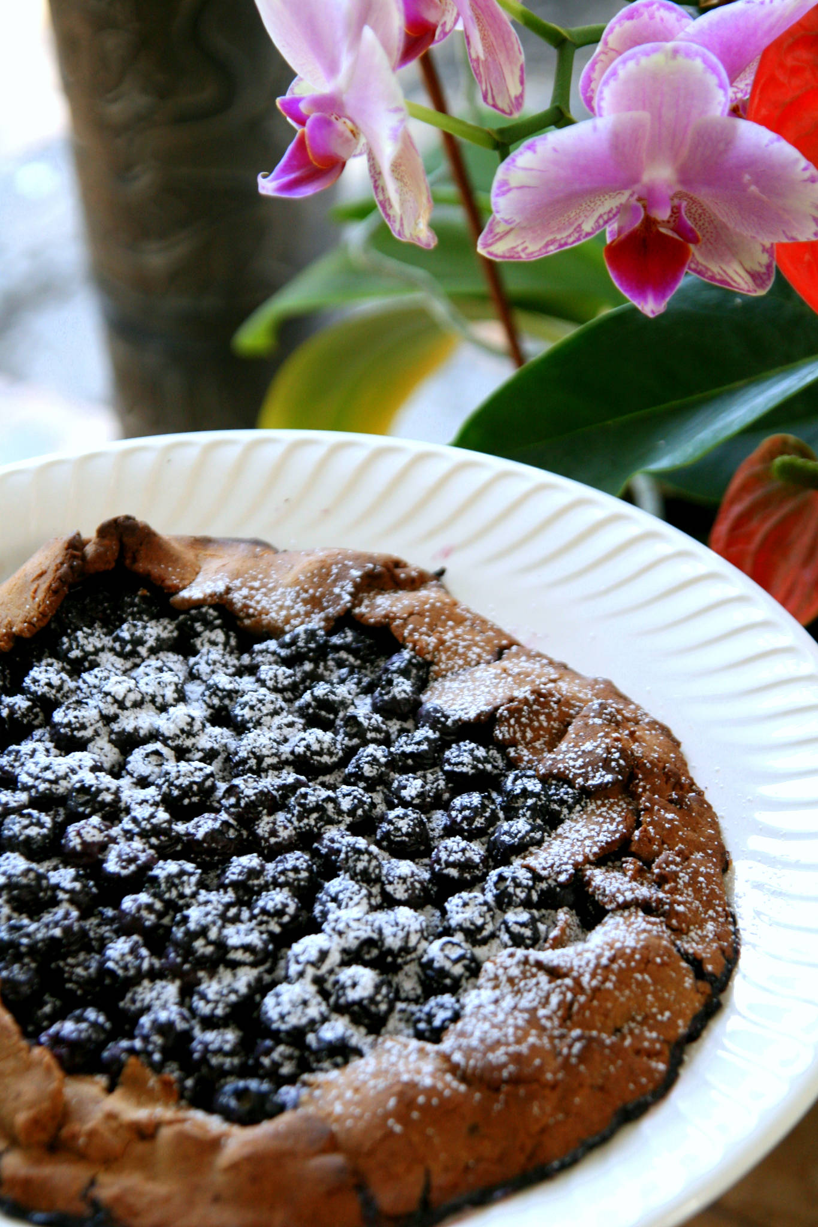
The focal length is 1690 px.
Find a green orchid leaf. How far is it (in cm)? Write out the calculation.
Position in the image: (452, 274)
Edges: (242, 325), (606, 270)
Apparent span = sqrt((606 - 242)**2 + (325 - 270)**2) = 368 px
Actual span ~ 13.3 cm
Distance from the camera = focal length * actual span / apparent span = 1690 * 13.3 / 368 = 61.1 cm
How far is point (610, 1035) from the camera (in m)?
0.38
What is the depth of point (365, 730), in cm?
42.8
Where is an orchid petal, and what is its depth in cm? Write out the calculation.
Position in the image: (389, 144)
Edges: (364, 31), (416, 242)
Apparent span = sqrt((416 - 364)**2 + (242 - 31)**2) = 217 px
Actual span ~ 4.8 cm
Distance from the camera = focal length * actual span / apparent span = 1690 * 4.8 / 217 = 37.4 cm
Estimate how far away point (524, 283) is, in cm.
60.2
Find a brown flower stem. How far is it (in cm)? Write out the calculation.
Position in the image: (471, 211)
Edges: (427, 52), (520, 366)
Apparent span = sqrt((520 - 427)**2 + (366 - 52)**2) = 327 px
Actual span ~ 9.8 cm
Distance from the camera = focal length * actual span / apparent span = 1690 * 9.8 / 327 = 50.6 cm
